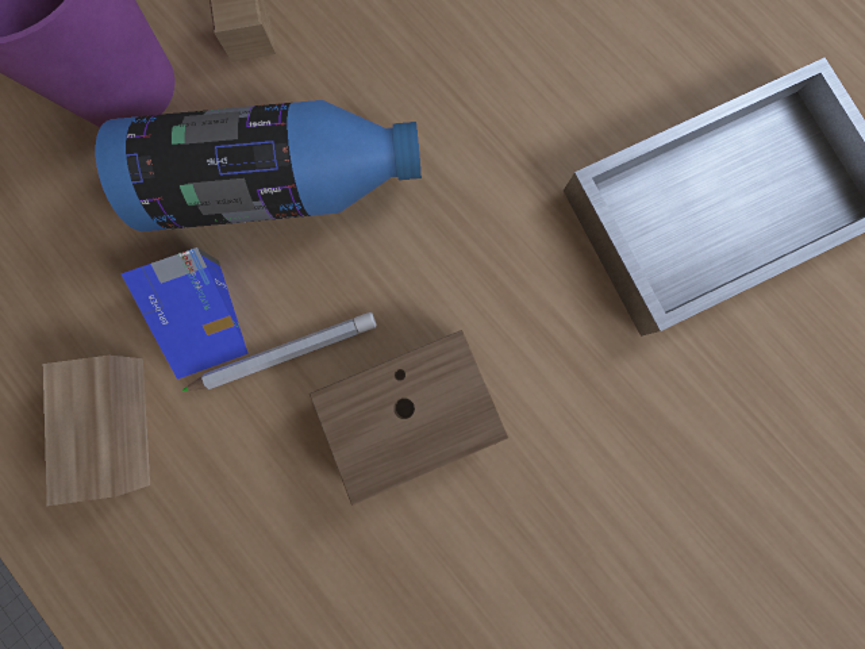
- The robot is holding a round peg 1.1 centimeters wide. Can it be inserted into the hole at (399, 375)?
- No.
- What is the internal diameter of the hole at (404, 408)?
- About 1.1 centimeters.
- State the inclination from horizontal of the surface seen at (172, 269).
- About 24°.
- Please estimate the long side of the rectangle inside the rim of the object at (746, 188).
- About 15.0 centimeters.
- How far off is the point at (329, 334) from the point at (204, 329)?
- About 7.1 centimeters.
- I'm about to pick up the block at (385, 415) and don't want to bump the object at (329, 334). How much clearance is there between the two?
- About 2.3 centimeters.
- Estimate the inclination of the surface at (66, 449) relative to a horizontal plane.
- About 0°.
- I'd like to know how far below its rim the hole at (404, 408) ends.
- About 1.4 centimeters.
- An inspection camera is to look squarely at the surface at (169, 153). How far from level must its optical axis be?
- About 81°.
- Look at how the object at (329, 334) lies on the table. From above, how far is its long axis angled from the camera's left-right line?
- About 21°.
